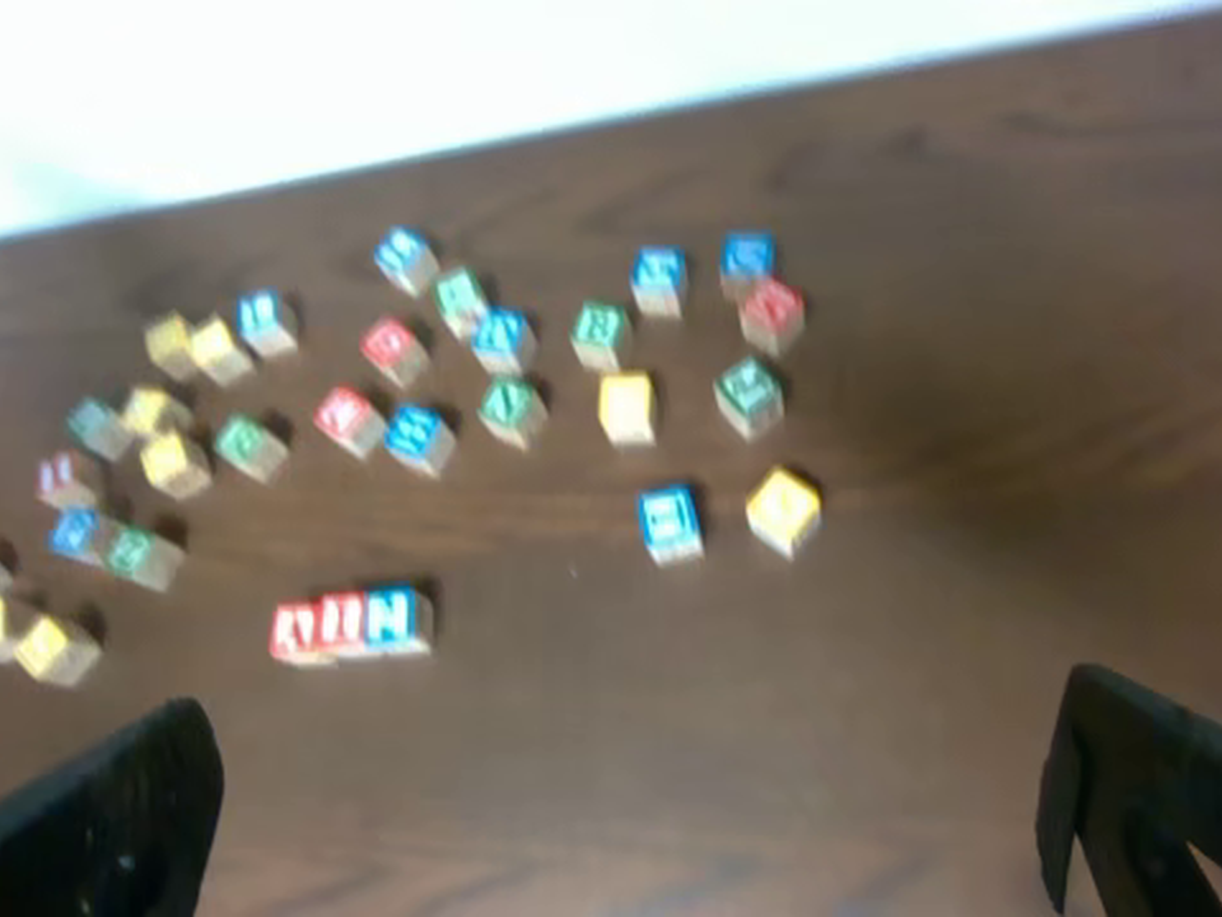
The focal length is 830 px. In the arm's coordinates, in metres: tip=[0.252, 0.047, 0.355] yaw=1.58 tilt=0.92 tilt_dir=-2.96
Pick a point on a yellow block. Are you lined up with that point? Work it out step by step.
Yellow block: at (785, 505)
Where the gripper would land if lowered vertically: (774, 854)
Gap right in the picture ≈ 0.020 m
Gap up in the picture ≈ 0.173 m
Picture right, in the arm's axes = (cos(yaw), sin(yaw)) = (cos(1.58), sin(1.58)) = (-0.009, 1.000)
Picture up, in the arm's axes = (-sin(yaw), cos(yaw)) = (-1.000, -0.009)
Move = gap right * picture right + gap up * picture up = 0.020 * (-0.009, 1.000) + 0.173 * (-1.000, -0.009) = (-0.173, 0.018) m
Goal = tip + move = (0.252, 0.047) + (-0.173, 0.018) = (0.079, 0.065) m
Distance to move = sqrt((-0.173)^2 + 0.018^2) = 0.174 m
Lined up (within 0.02 m)? 0.174 >= 0.02, so no
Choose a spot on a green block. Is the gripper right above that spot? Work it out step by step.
Green block: at (752, 390)
Where the gripper would land if lowered vertically: (774, 854)
Gap right in the picture ≈ 0.007 m (measured in the arm's xy plane; from this camera angle, the point appears left of the landing spot)
Gap up in the picture ≈ 0.248 m
Picture right, in the arm's axes = (cos(yaw), sin(yaw)) = (cos(1.58), sin(1.58)) = (-0.009, 1.000)
Picture up, in the arm's axes = (-sin(yaw), cos(yaw)) = (-1.000, -0.009)
Move = gap right * picture right + gap up * picture up = 0.007 * (-0.009, 1.000) + 0.248 * (-1.000, -0.009) = (-0.248, 0.005) m
Goal = tip + move = (0.252, 0.047) + (-0.248, 0.005) = (0.004, 0.052) m
Distance to move = sqrt((-0.248)^2 + 0.005^2) = 0.248 m
Lined up (within 0.02 m)? 0.248 >= 0.02, so no
